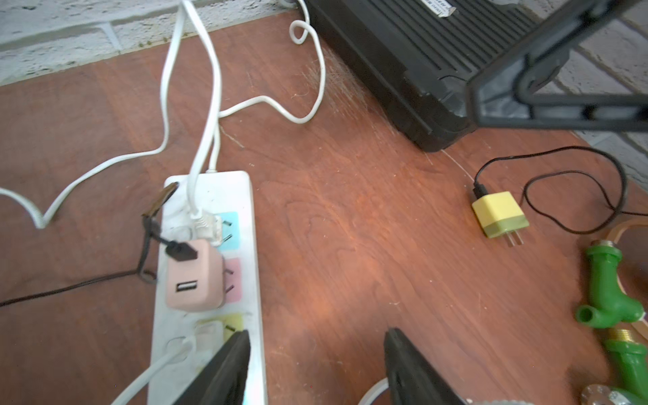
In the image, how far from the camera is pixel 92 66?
0.284 m

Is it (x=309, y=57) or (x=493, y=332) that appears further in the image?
(x=309, y=57)

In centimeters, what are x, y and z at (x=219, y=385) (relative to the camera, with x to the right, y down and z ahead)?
(-2.9, 4.9, 6.6)

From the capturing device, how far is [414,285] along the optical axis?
24.0cm

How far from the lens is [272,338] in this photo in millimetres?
203

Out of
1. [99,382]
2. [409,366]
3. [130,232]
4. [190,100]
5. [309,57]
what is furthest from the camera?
[309,57]

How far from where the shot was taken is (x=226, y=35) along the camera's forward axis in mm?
336

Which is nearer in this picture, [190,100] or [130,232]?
[130,232]

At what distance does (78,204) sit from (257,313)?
208mm

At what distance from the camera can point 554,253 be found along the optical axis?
0.923ft

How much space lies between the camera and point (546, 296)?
0.846 ft

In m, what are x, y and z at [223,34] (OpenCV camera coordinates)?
(-0.143, -0.238, 0.336)

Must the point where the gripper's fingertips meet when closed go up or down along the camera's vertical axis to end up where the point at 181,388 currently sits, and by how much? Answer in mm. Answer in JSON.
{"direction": "down", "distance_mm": 70}

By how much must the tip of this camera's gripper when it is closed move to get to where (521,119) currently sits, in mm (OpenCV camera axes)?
(65, -77, -22)

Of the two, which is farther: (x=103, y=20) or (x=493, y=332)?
(x=103, y=20)

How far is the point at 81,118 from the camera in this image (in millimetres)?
256

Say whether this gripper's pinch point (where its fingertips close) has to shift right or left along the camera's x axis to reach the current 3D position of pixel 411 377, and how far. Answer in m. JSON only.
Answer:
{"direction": "right", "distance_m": 0.027}

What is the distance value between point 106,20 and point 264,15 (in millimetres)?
219

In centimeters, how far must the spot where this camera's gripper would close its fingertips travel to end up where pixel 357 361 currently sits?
14.2

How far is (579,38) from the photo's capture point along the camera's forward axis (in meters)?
0.061

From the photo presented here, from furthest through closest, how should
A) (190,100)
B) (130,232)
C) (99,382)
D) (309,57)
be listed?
(309,57), (190,100), (130,232), (99,382)

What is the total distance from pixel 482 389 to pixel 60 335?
37.0cm

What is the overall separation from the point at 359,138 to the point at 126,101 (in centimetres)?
28.8

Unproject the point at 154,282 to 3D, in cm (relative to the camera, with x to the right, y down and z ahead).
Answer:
(-15.0, 6.5, 20.4)

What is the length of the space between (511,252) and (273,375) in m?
0.294

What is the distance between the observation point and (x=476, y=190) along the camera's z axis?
0.953 ft

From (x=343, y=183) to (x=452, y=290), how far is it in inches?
6.37
